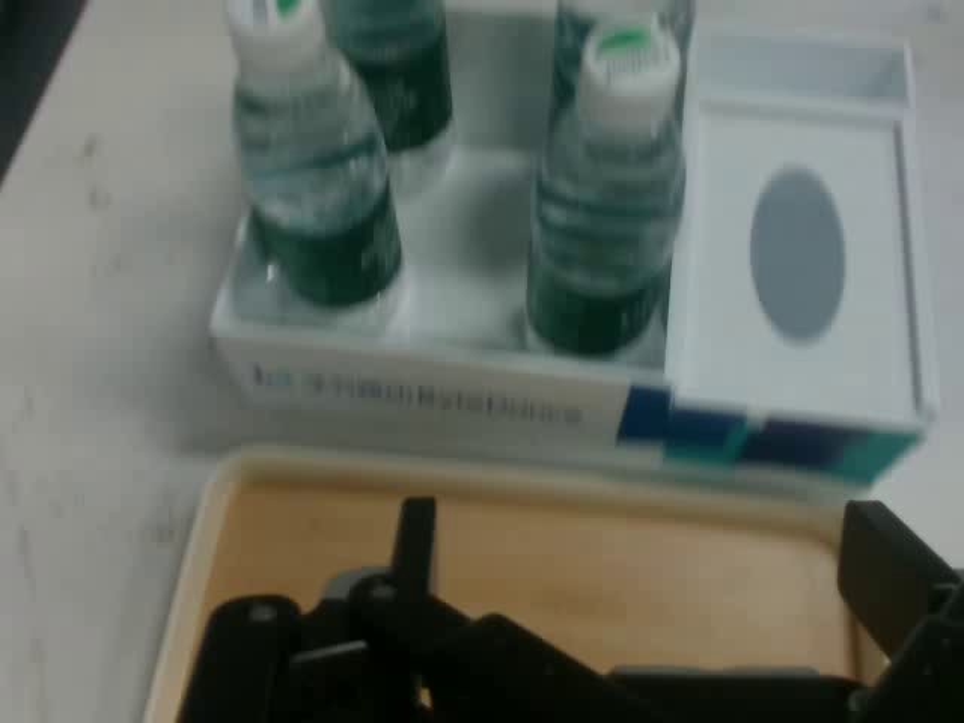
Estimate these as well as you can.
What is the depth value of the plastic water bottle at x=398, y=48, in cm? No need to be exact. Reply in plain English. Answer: Approximately 41 cm.
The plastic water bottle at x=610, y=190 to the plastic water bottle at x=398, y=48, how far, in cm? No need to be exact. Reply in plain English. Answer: I'd say 15 cm.
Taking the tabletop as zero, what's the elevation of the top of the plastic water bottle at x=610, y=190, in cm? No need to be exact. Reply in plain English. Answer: It reaches 19 cm.
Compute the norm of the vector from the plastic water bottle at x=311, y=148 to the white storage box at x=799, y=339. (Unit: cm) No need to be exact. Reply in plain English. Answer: Best guess: 21 cm.
